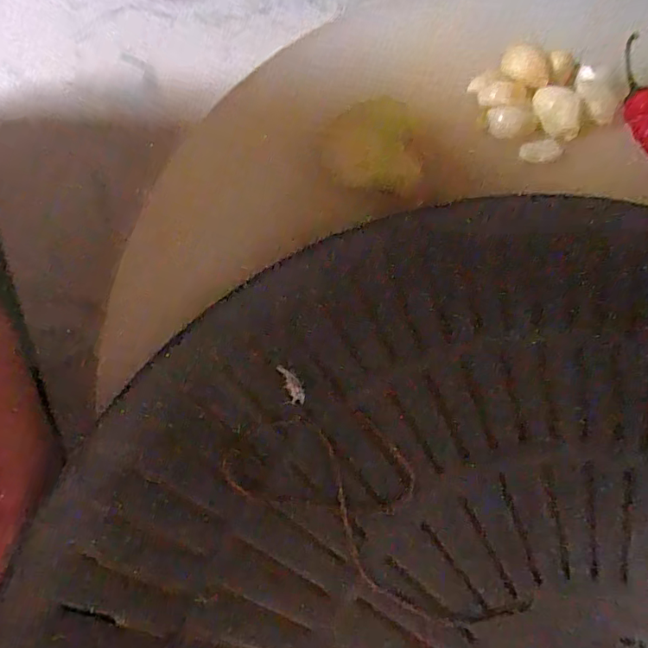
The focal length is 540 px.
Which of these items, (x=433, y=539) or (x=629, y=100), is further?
(x=629, y=100)

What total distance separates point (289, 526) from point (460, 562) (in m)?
0.07

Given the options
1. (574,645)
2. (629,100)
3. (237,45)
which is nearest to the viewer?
(574,645)

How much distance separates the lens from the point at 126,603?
0.668 feet

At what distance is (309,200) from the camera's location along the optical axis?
1.175 feet

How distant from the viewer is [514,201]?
0.816 ft

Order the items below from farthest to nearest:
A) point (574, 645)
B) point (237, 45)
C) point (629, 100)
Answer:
1. point (237, 45)
2. point (629, 100)
3. point (574, 645)

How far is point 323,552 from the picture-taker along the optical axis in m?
0.21

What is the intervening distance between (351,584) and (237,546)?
1.82 inches

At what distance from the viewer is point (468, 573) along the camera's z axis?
20.8 cm

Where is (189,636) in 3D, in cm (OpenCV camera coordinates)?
(-5.0, 11.7, 20.2)

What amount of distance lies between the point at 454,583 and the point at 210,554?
0.311 ft

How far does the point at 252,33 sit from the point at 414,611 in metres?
0.38

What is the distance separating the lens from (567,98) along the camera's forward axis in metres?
0.27

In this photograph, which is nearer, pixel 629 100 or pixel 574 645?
pixel 574 645

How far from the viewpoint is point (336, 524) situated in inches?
8.33

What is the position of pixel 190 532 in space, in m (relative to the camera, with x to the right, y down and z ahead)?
(-0.052, 0.082, 0.212)

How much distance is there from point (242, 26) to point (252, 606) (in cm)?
37.5

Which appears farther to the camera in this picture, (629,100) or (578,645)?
(629,100)

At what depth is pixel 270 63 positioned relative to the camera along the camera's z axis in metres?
0.31

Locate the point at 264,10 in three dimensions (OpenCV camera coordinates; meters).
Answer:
(-0.044, -0.231, 0.400)

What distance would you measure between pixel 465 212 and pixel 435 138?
7.0 centimetres

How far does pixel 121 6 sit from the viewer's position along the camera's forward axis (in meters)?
0.40
